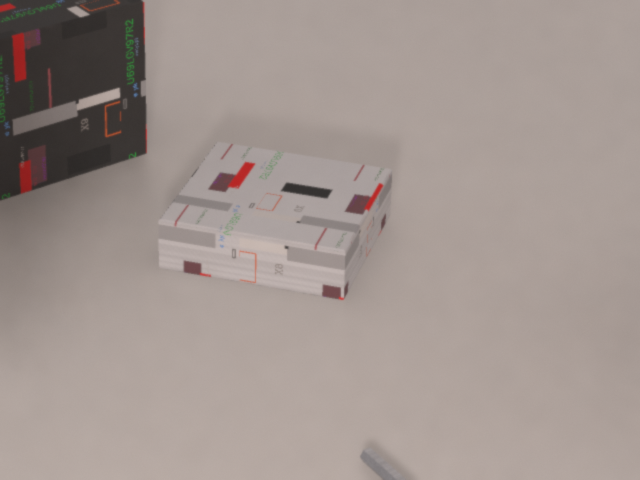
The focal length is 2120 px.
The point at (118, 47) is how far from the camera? 97.0 cm.
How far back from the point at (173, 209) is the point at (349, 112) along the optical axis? 14.0 cm.
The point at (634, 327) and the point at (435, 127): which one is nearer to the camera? The point at (634, 327).
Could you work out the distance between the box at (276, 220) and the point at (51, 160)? 12.8 cm.
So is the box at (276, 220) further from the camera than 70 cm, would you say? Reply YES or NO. YES.
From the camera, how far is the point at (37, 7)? 95.9 cm.
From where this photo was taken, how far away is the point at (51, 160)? 97.3 cm.
